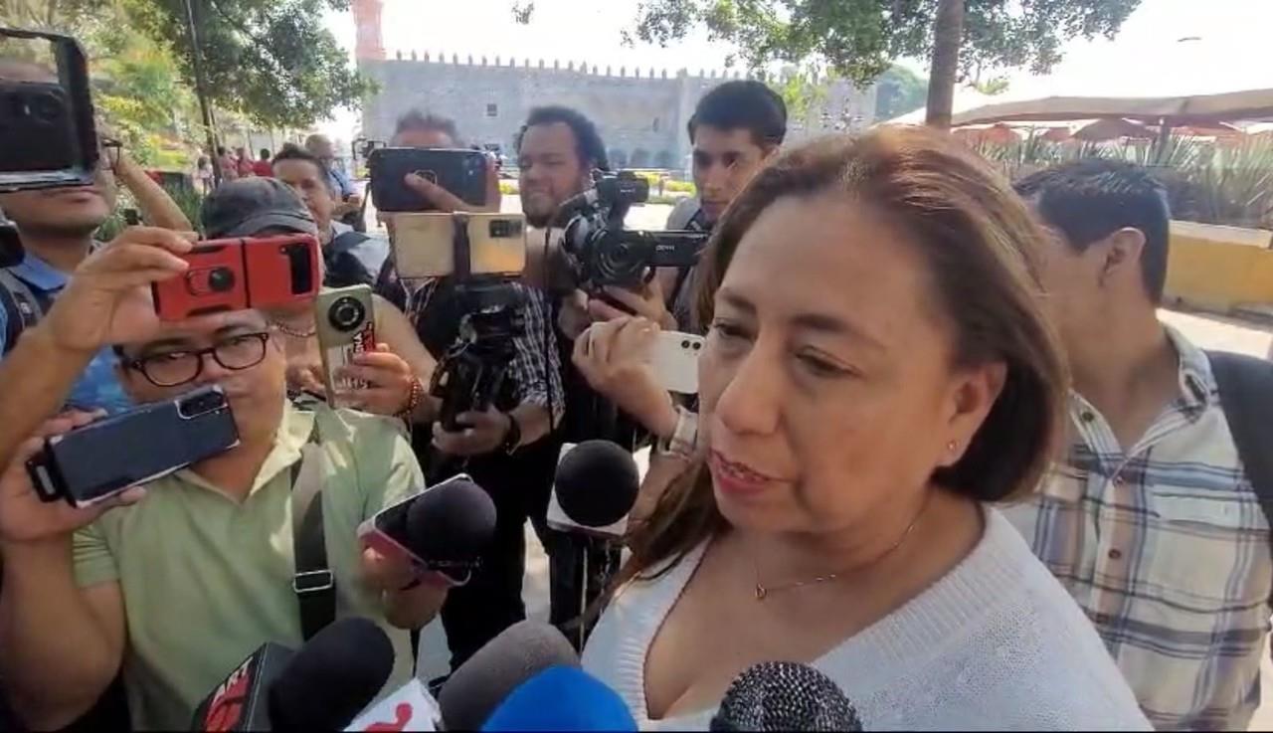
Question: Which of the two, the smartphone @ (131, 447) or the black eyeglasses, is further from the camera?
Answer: The black eyeglasses

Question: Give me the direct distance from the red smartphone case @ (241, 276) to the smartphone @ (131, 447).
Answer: 6.5 inches

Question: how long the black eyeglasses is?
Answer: 5.1 inches

